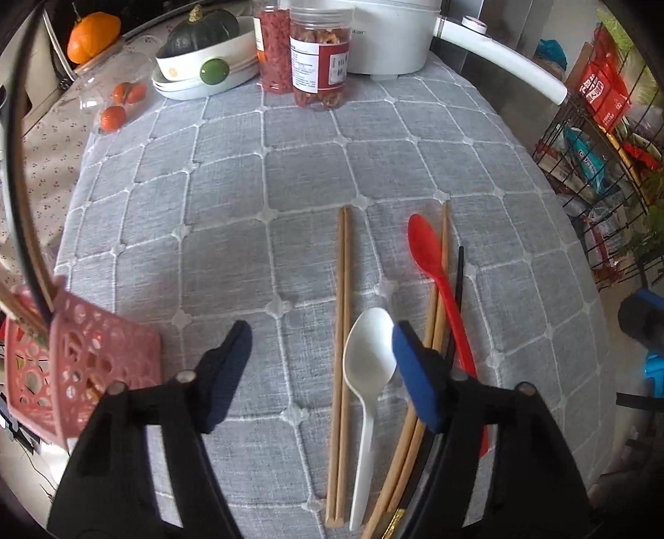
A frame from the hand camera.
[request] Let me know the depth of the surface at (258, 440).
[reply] From the lens, the surface at (258, 440) is about 12.5 centimeters away.
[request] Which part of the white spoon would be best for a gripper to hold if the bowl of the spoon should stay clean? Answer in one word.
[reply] Handle
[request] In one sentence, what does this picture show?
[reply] It shows a gripper over a grey cloth-covered table with chopsticks and spoons laid out on it, and a pink basket, jars and dishes around the edges.
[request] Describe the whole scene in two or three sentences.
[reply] A table covered with a grey cloth patterned with white lines holds wooden chopsticks, a white spoon, a red spoon and a dark stick with a gold-coloured part. Jars, bowls, a white pot with a long handle and some small pumpkin-like items sit toward the back, with a pink perforated basket on the left. Dark gripper fingers reach in from the bottom, and a wire rack of packaged goods stands on the right.
